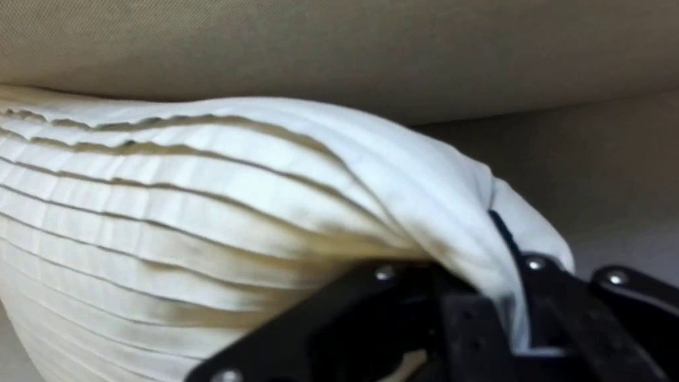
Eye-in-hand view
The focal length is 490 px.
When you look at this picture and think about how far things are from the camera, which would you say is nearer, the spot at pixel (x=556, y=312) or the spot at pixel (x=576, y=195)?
spot at pixel (x=556, y=312)

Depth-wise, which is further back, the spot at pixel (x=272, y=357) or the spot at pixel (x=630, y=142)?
spot at pixel (x=630, y=142)

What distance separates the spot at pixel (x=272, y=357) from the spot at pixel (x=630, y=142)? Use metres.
0.400

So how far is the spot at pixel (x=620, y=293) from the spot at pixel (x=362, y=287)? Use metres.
0.061

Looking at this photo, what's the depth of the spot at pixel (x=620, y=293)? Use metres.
0.111

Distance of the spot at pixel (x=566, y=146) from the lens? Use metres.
0.401

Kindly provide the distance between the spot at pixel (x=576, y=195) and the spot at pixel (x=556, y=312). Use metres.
0.332

